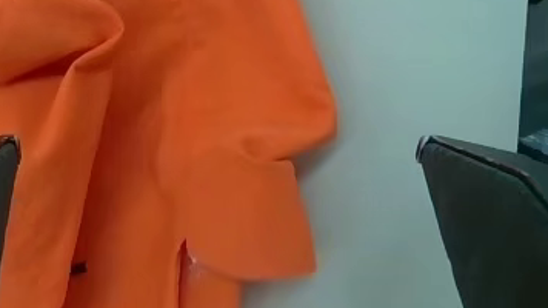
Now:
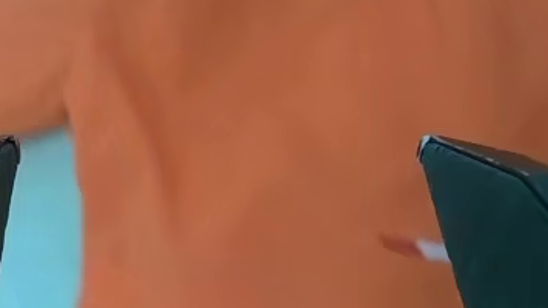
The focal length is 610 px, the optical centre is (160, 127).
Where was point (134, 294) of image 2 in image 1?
out of view
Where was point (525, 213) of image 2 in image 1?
on the gripper
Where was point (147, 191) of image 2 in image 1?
out of view
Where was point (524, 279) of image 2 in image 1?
on the gripper
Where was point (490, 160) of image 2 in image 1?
on the gripper
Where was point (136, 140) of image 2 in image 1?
out of view
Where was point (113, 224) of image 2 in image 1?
out of view
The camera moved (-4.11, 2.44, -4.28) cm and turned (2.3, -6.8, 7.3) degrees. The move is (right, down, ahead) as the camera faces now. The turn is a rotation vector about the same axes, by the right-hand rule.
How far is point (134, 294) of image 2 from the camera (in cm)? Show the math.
Match in image 1: out of view, so can't triangulate
Estimated depth ≈ 22.9 cm
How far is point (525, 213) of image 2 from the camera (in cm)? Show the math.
Match in image 1: it moves with the camera, so can't triangulate
Estimated depth ≈ 7.6 cm
